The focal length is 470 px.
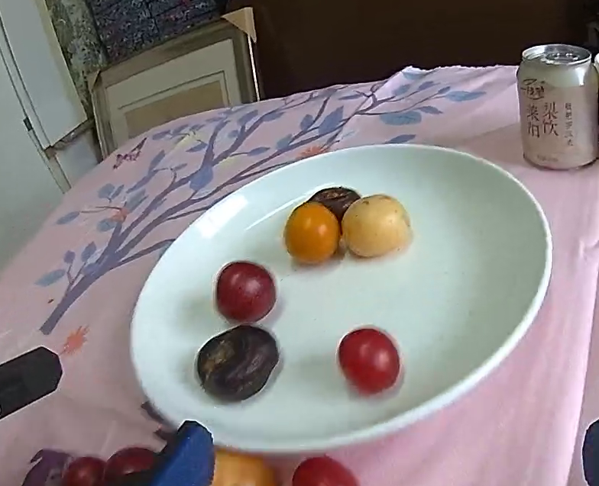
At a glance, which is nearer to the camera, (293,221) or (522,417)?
(522,417)

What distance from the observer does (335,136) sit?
48.2cm

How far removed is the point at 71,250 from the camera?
500 millimetres

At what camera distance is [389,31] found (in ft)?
3.490

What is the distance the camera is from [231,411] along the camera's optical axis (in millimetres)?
236

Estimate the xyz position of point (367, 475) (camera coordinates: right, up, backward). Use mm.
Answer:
(27, -105, -193)

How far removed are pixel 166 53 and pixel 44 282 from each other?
1.031m

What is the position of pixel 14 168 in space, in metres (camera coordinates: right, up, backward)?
(-0.925, 0.257, -1.302)

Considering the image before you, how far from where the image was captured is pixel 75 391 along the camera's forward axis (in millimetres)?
308

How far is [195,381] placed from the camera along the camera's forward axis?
10.24 inches

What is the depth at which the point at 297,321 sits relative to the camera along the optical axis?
0.281m

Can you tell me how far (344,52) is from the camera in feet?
3.728

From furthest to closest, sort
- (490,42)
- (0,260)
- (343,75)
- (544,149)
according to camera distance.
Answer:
(0,260), (343,75), (490,42), (544,149)

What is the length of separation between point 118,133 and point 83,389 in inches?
52.62

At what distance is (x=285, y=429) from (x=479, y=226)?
172 mm

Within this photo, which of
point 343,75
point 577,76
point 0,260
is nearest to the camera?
point 577,76

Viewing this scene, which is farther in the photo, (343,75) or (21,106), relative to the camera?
(21,106)

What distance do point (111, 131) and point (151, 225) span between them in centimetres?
118.7

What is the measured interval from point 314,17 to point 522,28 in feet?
1.681

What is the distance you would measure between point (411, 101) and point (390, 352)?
1.203 feet

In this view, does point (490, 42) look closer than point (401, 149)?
No

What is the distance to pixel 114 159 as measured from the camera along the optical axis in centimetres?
72.0

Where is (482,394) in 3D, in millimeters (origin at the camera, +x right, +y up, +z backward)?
(85, -72, -203)
